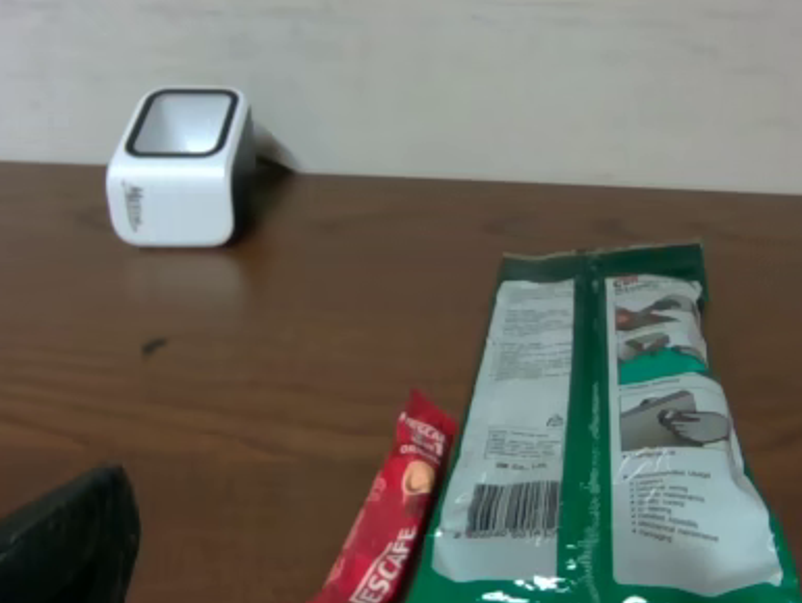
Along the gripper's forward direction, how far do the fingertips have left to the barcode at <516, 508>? 0.135 metres
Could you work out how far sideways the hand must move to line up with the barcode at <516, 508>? right 0.020 metres
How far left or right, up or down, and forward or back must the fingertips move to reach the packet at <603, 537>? right 0.051 metres, then down 0.122 metres, then forward 0.115 metres
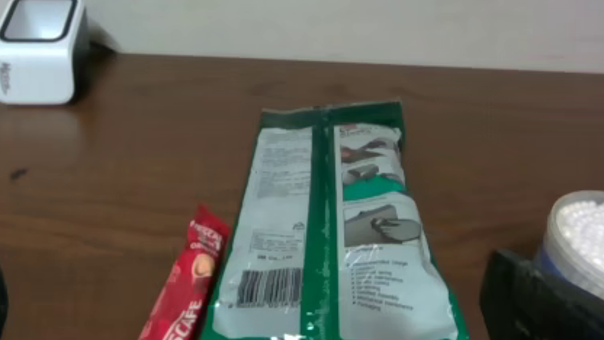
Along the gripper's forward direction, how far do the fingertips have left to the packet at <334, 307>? 0.115 metres
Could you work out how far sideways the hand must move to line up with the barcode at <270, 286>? right 0.020 metres
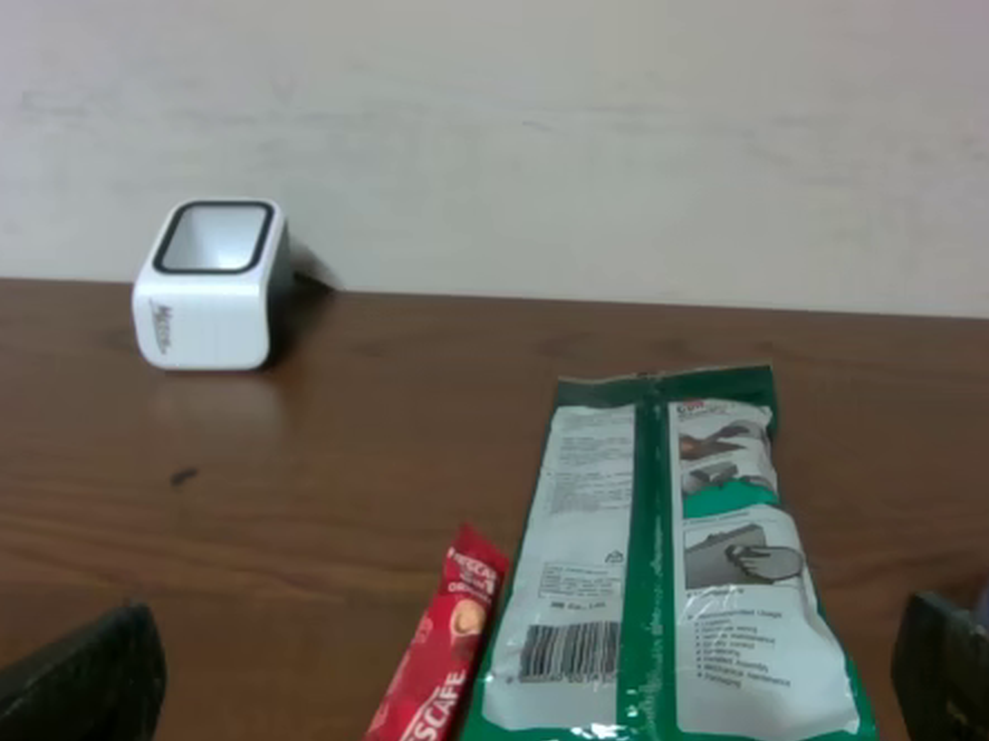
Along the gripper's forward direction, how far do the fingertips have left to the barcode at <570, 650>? 0.135 metres
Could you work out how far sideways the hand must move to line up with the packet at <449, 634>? left 0.028 metres
